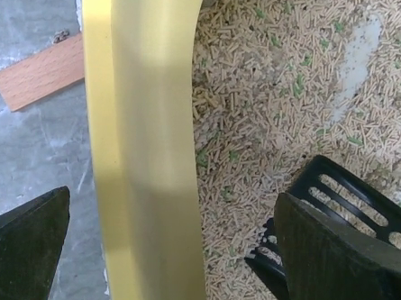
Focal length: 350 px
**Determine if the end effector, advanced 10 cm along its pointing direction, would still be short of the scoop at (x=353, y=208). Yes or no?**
no

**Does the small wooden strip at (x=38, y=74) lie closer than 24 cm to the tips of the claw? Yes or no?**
yes

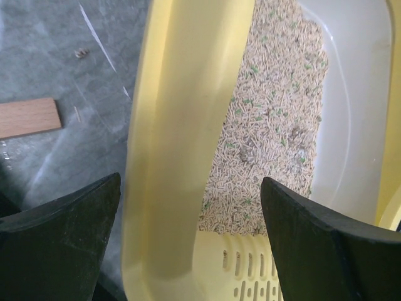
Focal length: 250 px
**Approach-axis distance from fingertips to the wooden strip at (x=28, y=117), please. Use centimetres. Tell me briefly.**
5.4 cm.

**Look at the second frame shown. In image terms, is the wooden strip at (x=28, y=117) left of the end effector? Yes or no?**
yes

